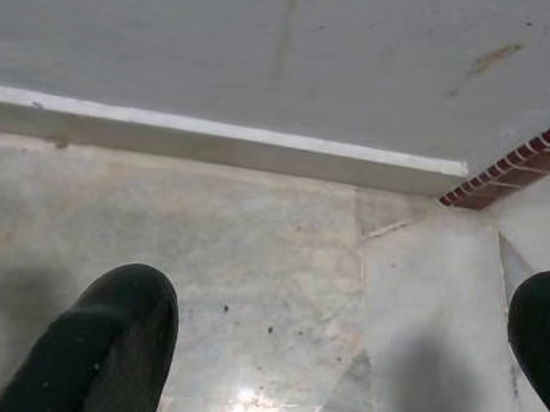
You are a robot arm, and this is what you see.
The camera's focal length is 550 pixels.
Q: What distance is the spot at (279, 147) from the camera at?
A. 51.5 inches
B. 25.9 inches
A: B. 25.9 inches
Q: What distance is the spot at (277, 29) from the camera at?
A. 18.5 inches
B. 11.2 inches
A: A. 18.5 inches
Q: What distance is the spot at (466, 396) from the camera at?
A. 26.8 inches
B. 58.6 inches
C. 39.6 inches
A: A. 26.8 inches
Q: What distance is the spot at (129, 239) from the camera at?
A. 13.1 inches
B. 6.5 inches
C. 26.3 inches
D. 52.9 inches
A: C. 26.3 inches
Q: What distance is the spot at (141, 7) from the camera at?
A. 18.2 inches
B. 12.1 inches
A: A. 18.2 inches
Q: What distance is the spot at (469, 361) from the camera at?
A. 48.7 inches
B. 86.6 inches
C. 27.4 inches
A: C. 27.4 inches
